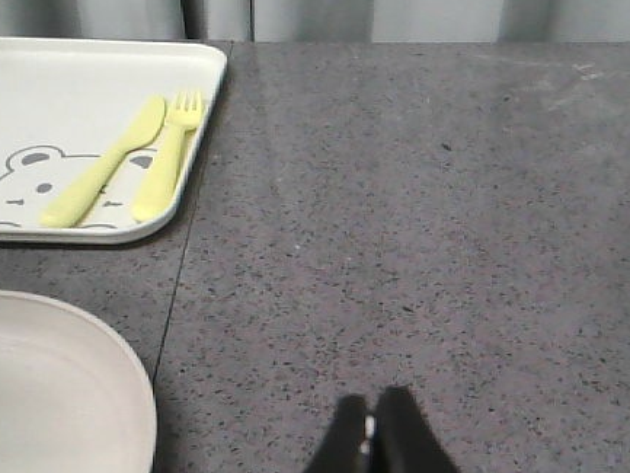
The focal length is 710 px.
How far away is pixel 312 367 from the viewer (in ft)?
1.13

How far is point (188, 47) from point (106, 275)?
27.8 cm

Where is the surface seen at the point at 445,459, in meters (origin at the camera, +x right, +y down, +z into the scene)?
(0.017, 0.028, 0.089)

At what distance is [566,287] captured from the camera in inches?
15.23

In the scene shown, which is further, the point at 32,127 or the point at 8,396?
the point at 32,127

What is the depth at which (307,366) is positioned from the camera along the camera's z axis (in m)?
0.34

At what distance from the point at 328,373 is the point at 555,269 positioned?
0.15 metres

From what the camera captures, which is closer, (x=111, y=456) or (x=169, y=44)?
(x=111, y=456)

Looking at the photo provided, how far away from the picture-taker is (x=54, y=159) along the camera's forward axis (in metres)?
0.49

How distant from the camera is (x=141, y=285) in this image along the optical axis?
395 millimetres

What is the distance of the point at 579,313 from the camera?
370 millimetres

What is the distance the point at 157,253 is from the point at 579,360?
236 mm

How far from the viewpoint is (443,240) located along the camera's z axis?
0.42m

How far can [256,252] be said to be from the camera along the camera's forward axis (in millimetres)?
416

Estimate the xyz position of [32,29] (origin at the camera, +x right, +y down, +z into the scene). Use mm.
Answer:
(-252, -185, 675)

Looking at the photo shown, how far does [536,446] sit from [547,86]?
1.207 ft

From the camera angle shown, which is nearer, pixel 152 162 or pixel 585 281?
pixel 585 281

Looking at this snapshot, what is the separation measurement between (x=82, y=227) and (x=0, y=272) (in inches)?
1.94

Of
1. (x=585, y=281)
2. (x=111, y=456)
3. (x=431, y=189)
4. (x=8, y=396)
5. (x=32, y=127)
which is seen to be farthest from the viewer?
(x=32, y=127)

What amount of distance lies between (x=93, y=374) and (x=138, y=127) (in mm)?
236

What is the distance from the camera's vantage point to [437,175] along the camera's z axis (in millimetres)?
480

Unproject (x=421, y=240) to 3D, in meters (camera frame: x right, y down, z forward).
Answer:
(0.063, 0.003, 0.423)

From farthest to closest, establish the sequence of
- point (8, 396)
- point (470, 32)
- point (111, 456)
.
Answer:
point (470, 32) > point (8, 396) > point (111, 456)
